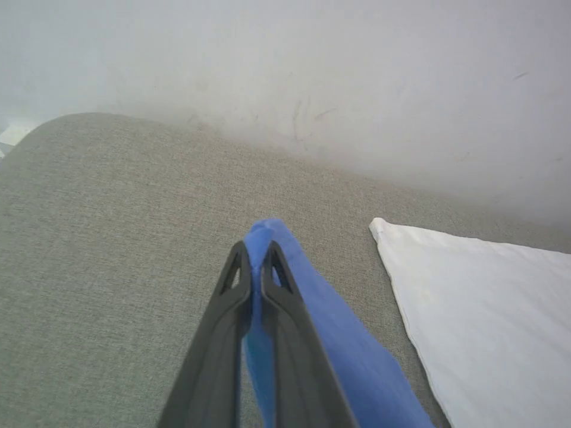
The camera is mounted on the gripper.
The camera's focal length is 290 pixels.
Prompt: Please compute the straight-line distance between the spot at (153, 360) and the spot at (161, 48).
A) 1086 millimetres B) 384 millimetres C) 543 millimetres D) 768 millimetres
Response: B) 384 millimetres

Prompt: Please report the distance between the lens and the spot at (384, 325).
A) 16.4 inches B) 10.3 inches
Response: B) 10.3 inches

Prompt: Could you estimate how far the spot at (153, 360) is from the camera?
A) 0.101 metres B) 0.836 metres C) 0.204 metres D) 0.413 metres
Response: C) 0.204 metres

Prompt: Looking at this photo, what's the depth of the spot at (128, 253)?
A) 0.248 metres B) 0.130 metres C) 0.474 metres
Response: A) 0.248 metres

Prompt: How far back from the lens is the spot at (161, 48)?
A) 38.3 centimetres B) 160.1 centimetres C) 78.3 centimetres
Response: A) 38.3 centimetres

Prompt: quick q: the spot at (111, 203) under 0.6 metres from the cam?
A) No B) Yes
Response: B) Yes

